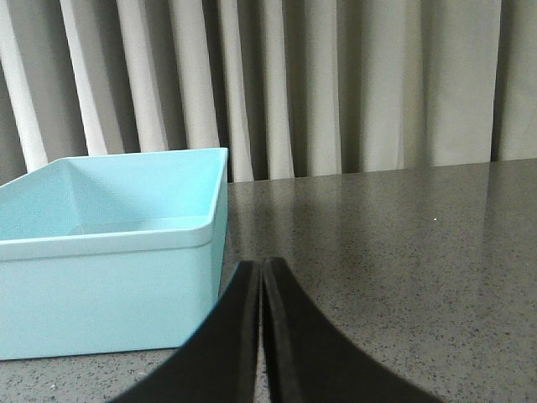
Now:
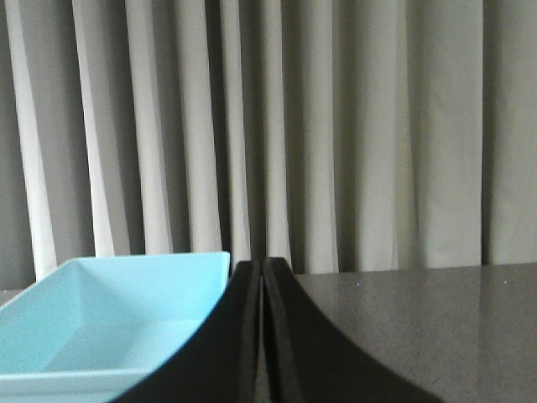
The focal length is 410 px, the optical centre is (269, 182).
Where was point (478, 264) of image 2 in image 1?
[487, 160]
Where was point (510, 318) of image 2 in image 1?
[521, 203]
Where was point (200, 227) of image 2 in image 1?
[197, 130]
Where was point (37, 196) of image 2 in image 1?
[22, 100]
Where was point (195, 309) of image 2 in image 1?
[195, 205]
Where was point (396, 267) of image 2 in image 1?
[401, 166]
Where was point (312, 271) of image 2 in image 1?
[315, 173]
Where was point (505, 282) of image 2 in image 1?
[515, 174]
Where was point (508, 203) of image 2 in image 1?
[522, 94]
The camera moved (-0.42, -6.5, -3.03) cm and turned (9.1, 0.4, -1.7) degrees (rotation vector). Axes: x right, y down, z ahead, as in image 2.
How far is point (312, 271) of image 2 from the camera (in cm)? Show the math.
Match in image 1: (315, 173)
Lens distortion: small
With the camera's turn undone = (315, 173) rotated by (-9.1, -0.4, 1.7) degrees = (312, 240)
Shift in y = 240 - 271 = -31 px
Pixels from centre = 240 - 182 = 58 px
Depth = (focal length · move down - pixels from centre · move ahead) / shift = (410 · (-6.5) - 58 · (-3.03)) / (-31) = (-2665 - (-175.74)) / (-31) = -2489.26 / (-31) = 80.3 cm
